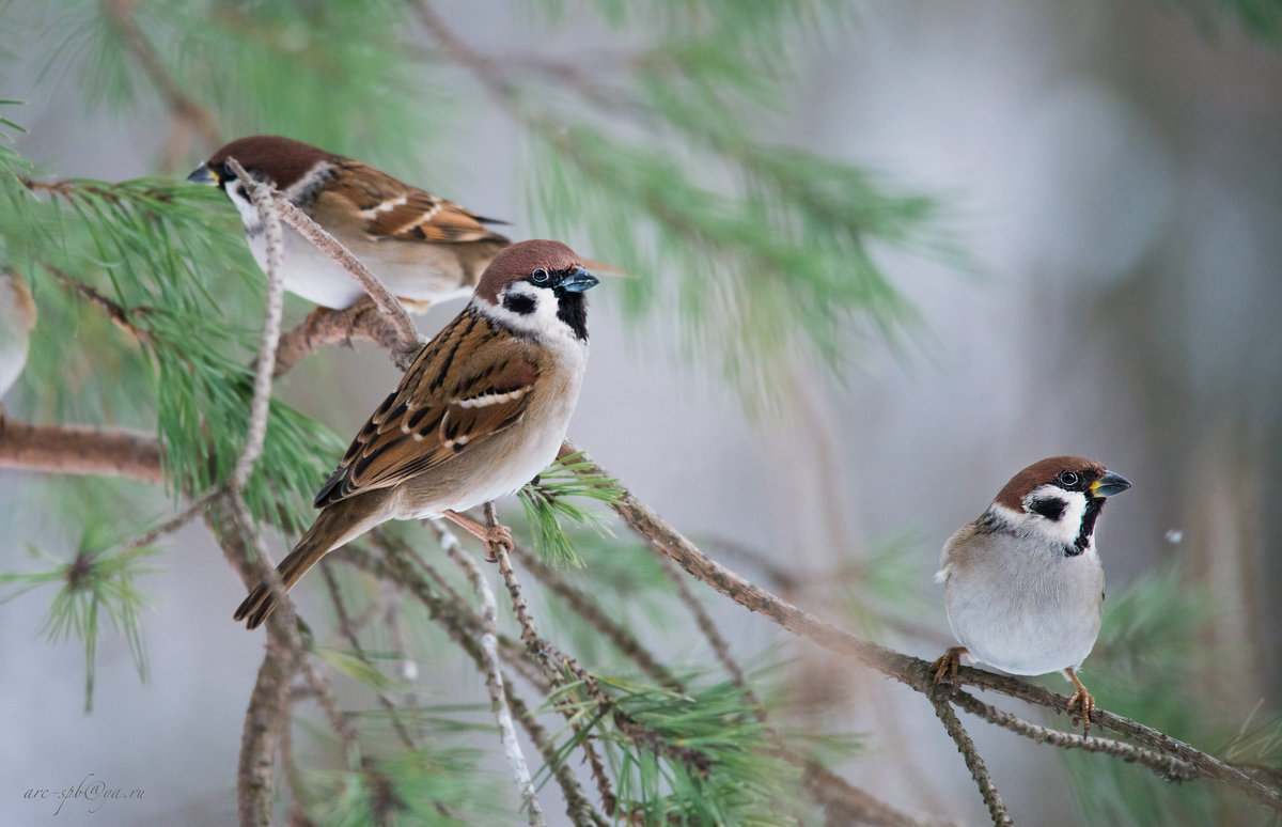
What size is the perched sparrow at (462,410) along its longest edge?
I'd say 13.3 centimetres.
